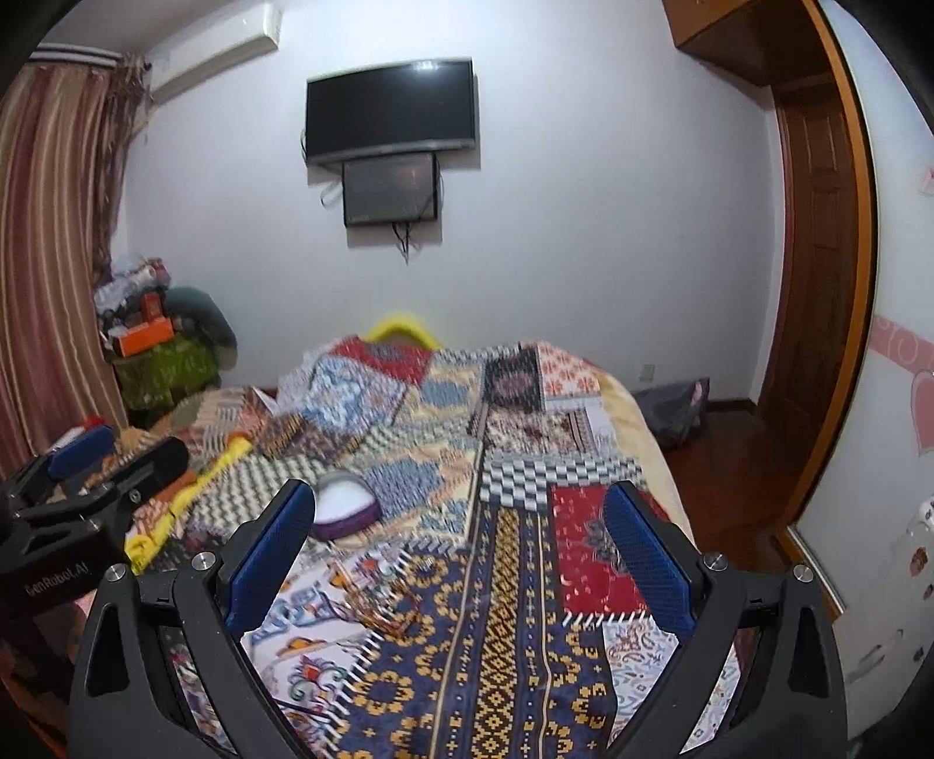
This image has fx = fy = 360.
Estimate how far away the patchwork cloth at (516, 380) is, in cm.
90.3
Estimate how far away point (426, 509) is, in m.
0.404
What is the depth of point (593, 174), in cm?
129.9
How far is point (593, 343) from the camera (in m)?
1.621
